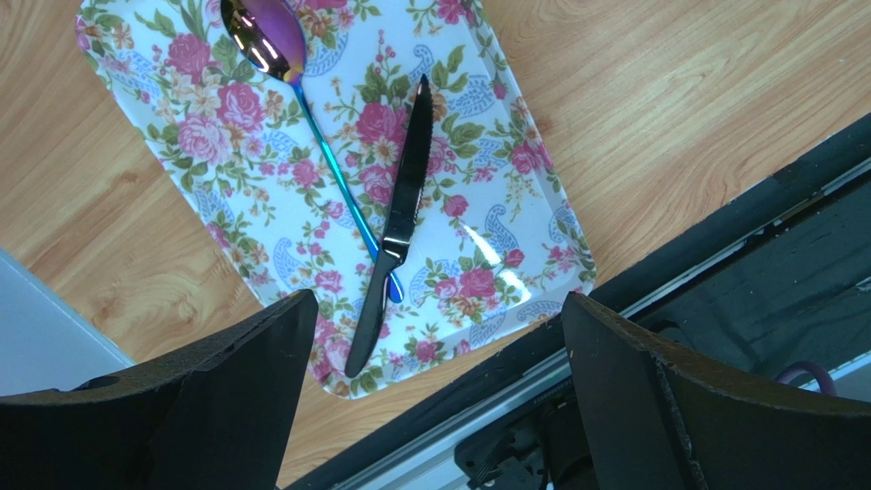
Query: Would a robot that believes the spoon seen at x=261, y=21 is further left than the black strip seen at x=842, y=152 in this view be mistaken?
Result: no
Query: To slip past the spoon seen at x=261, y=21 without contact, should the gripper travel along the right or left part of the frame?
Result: right
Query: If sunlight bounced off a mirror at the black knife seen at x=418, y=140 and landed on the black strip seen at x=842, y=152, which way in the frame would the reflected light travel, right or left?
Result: right
